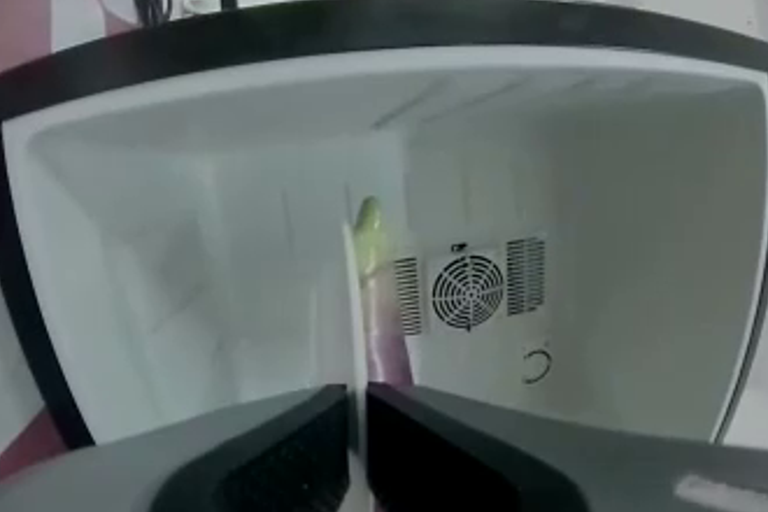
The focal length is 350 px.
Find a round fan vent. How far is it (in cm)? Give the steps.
Position in the image: (468, 289)
Edge pixels: (451, 323), (485, 257)
Size in the image = √((485 − 451)² + (323 − 257)²) = 74 px
Real size ≈ 8.1 cm
Distance = focal length × real size / size in the image = 350 × 8.1 / 74 = 38.3 cm
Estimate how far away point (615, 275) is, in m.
0.281
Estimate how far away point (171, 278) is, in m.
0.249
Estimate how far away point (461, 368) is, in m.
0.377
